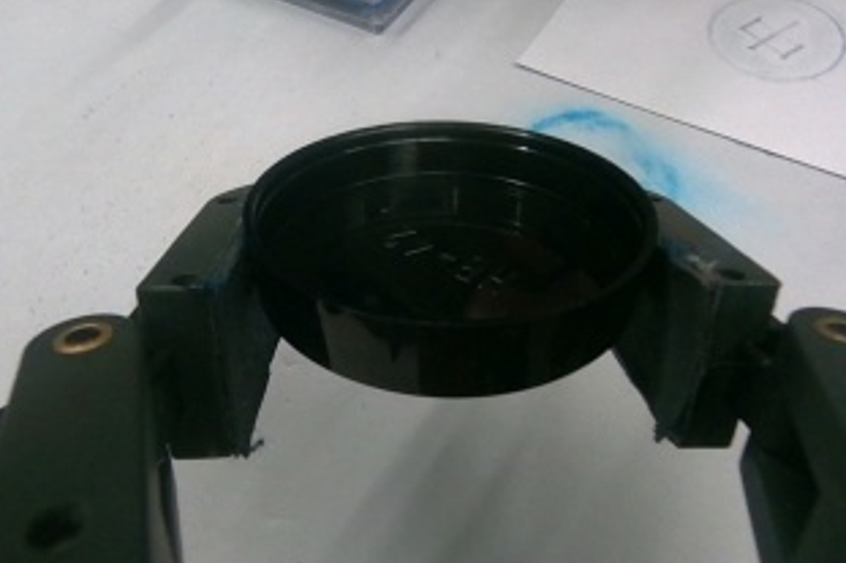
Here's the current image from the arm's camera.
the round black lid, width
5.8 centimetres.
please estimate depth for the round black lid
10.1 centimetres.
